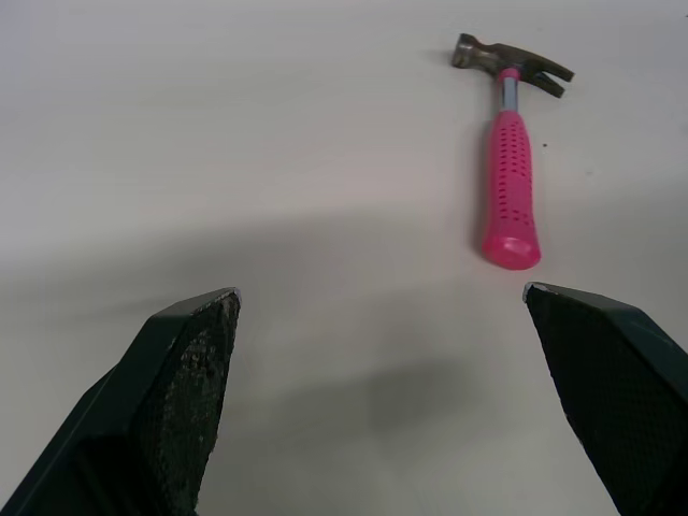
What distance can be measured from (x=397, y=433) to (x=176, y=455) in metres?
0.071

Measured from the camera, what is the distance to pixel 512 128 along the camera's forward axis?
195 millimetres

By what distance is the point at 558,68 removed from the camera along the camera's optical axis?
0.746 feet

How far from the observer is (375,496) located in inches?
4.30

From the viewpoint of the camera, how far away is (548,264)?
0.171 meters

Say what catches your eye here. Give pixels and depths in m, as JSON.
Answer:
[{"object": "hammer", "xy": [510, 162], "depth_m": 0.182}]

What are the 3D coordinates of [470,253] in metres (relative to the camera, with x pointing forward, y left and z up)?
(0.169, -0.050, 0.002)

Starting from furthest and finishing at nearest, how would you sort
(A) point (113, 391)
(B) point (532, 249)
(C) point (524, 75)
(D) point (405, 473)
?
1. (C) point (524, 75)
2. (B) point (532, 249)
3. (D) point (405, 473)
4. (A) point (113, 391)

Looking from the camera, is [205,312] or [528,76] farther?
[528,76]

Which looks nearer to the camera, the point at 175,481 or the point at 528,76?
the point at 175,481

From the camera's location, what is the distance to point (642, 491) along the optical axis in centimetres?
6.3

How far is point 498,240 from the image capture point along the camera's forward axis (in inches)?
6.27

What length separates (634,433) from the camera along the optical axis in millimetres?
65

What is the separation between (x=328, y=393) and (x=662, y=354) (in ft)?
0.278

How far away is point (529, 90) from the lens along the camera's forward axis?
0.238 m

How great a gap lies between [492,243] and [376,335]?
60mm

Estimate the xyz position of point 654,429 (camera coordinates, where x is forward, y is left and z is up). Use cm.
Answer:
(6.1, -4.5, -2.5)

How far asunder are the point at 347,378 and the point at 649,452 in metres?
0.080
